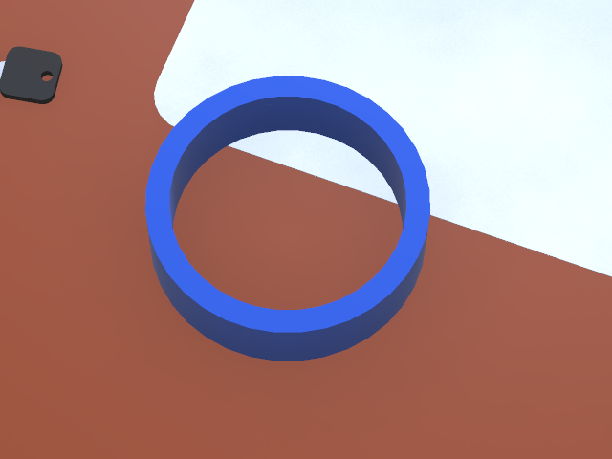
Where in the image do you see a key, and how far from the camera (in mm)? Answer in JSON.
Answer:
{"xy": [30, 75], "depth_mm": 777}

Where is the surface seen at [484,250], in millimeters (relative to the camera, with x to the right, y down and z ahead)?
(59, 7, 754)

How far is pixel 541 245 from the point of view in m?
0.754

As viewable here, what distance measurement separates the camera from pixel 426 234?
73.7 cm

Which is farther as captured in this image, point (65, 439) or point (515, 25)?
point (515, 25)

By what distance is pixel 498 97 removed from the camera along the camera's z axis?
777mm

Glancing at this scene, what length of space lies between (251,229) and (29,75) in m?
0.094

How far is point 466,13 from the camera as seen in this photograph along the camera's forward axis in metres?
0.791

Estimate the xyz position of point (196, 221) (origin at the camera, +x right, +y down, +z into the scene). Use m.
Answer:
(-0.036, -0.003, 0.757)

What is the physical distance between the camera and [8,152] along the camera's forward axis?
76.8 centimetres

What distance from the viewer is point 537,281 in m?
0.749

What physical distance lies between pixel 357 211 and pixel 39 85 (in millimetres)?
116

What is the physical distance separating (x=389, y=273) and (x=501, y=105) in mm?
86

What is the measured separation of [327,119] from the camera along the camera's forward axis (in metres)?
0.759

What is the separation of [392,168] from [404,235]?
3.0cm

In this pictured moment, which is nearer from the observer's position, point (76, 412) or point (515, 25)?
point (76, 412)

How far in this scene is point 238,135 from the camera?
2.514 ft
